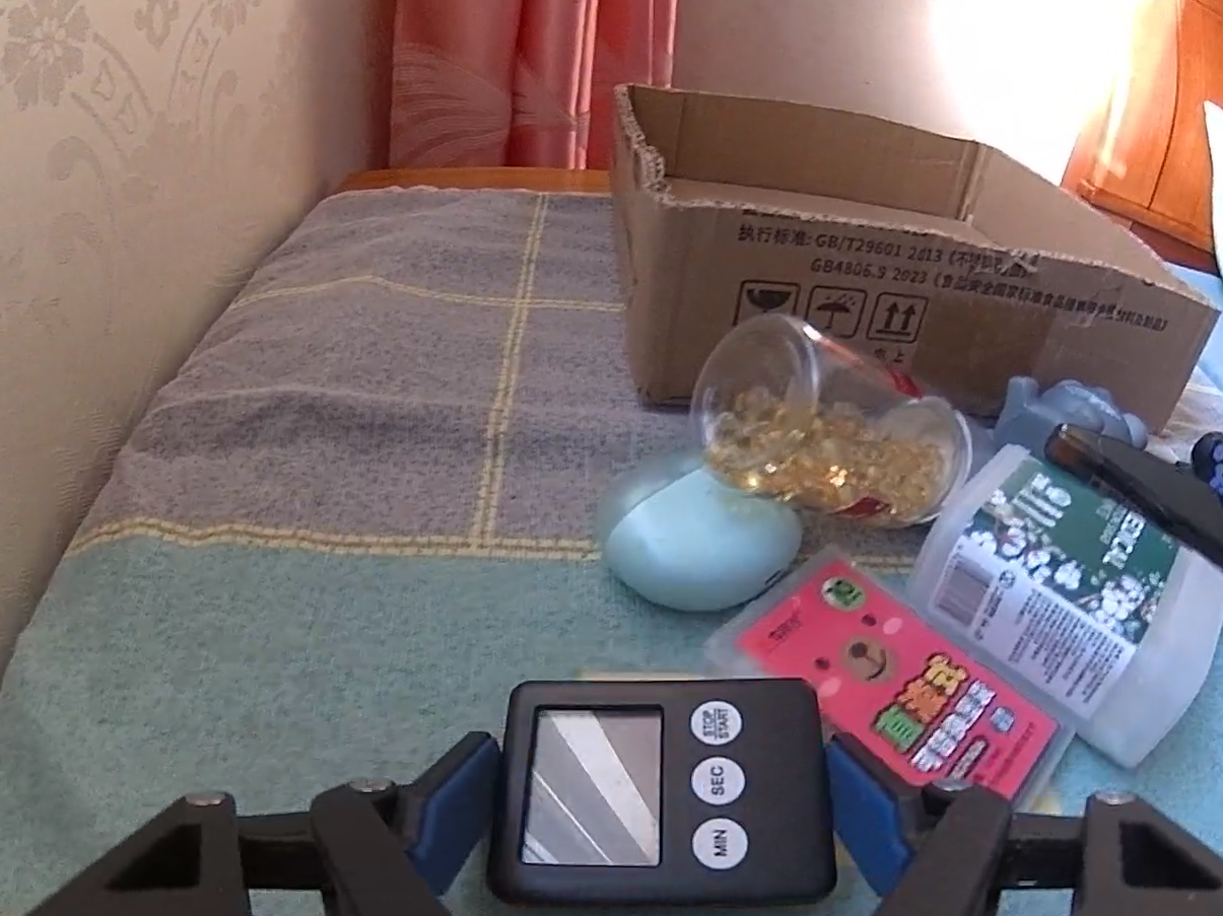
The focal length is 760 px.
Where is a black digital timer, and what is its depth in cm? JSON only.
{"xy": [640, 791], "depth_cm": 14.0}
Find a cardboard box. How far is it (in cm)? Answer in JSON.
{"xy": [916, 247], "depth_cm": 22.3}
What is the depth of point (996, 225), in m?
0.421
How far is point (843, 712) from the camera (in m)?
0.171
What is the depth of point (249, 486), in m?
0.209
